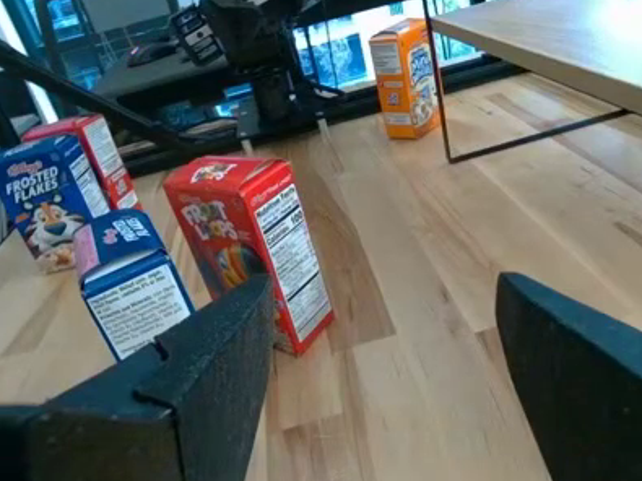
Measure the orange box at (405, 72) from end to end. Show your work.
Real span ≈ 12.8 cm
Edges: (397, 25), (417, 137)
Span in the image = √((417 - 397)² + (137 - 25)²) = 114 px
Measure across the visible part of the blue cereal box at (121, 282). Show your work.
Real span ≈ 3.9 cm
Edges: (85, 301), (169, 259)
Span in the image = √((169 - 85)² + (301 - 259)²) = 94 px
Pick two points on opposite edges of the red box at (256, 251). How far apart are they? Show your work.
Real span ≈ 13.5 cm
Edges: (218, 156), (297, 353)
Span in the image = √((297 - 218)² + (353 - 156)²) = 212 px
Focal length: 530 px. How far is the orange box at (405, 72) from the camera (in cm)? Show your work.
Distance = focal length · real span / span in the image = 530 · 12.8 / 114 = 59.5 cm
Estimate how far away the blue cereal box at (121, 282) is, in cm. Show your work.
Distance = focal length · real span / span in the image = 530 · 3.9 / 94 = 22.0 cm
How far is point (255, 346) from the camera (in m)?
0.090
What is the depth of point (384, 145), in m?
0.635
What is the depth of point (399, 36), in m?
0.572
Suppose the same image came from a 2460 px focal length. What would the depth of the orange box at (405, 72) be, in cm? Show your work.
Distance = focal length · real span / span in the image = 2460 · 12.8 / 114 = 276.2 cm
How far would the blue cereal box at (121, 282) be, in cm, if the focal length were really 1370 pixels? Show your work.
Distance = focal length · real span / span in the image = 1370 · 3.9 / 94 = 56.8 cm
